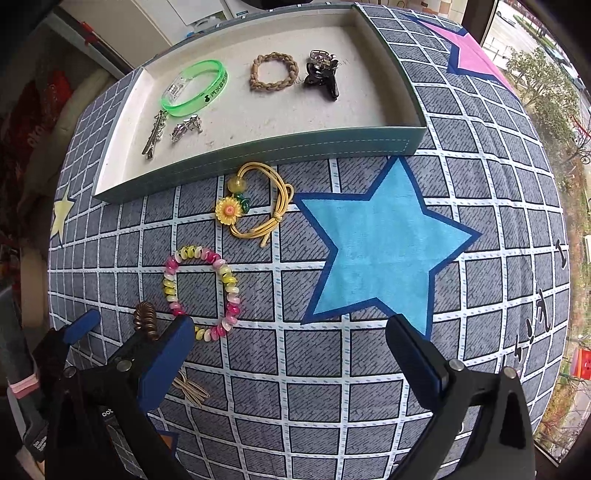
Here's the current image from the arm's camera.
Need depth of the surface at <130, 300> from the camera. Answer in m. 0.174 m
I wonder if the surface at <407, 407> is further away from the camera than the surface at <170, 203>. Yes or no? No
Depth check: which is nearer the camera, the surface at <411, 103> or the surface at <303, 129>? The surface at <411, 103>
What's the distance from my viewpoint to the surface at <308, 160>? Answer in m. 0.151 m
